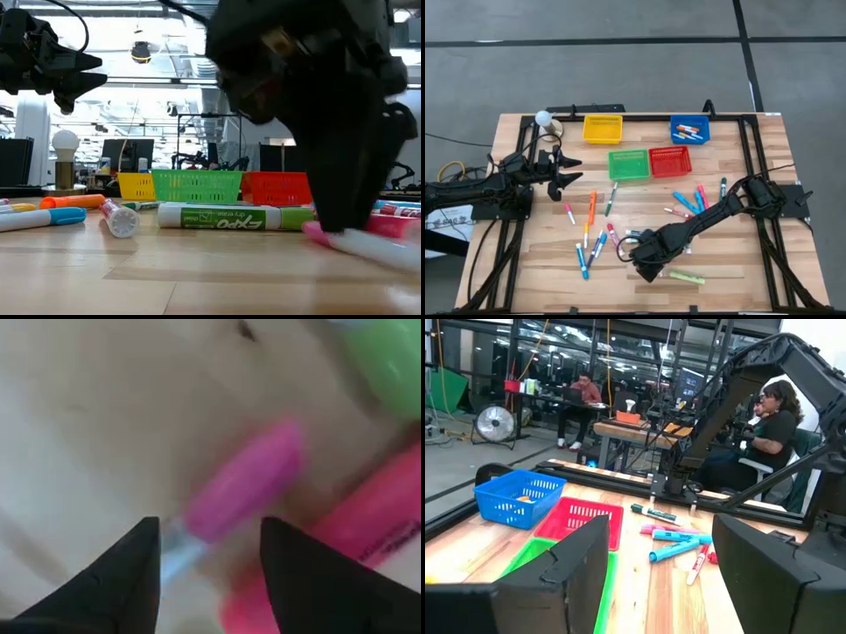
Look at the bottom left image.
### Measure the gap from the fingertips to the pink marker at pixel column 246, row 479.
I'd put it at 1.7 centimeters.

